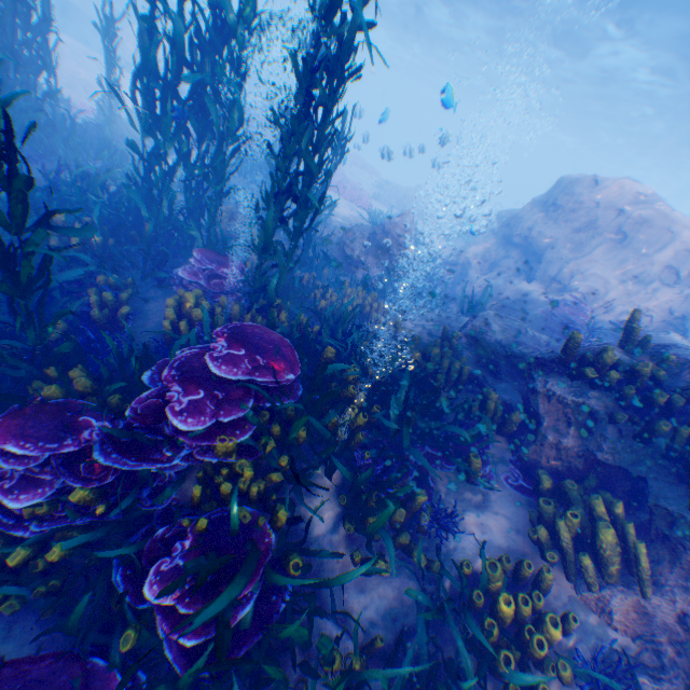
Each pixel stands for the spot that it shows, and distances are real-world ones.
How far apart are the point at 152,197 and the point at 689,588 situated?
9.09 meters

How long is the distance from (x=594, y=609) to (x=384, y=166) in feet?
222

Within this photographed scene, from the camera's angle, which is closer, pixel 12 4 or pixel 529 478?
pixel 529 478

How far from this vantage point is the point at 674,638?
3348 mm

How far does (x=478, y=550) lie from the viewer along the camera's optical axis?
12.6ft

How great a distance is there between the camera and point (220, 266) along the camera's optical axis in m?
6.29

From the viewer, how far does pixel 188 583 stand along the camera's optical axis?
284cm

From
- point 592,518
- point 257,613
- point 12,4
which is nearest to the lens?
point 257,613

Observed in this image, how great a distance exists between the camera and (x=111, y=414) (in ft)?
11.9

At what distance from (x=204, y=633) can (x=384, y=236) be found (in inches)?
482

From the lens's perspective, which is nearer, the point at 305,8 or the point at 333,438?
the point at 333,438

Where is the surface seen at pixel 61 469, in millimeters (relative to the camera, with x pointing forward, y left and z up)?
(3131, 2568, -1130)

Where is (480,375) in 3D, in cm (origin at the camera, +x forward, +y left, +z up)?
(636, -249, -57)

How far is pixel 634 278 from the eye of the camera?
10758 millimetres

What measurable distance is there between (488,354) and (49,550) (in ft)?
22.7

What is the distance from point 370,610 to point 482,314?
5.99 m

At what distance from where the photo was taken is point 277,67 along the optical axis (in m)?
32.2

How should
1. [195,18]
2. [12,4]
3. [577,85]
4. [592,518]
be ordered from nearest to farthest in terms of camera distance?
[592,518] → [195,18] → [12,4] → [577,85]

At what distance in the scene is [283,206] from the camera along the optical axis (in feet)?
15.7

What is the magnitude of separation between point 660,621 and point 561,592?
0.85 metres

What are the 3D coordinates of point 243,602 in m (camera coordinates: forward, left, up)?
(3.02, 0.89, -2.25)

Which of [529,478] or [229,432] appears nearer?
[229,432]

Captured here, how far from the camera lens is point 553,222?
1254 cm
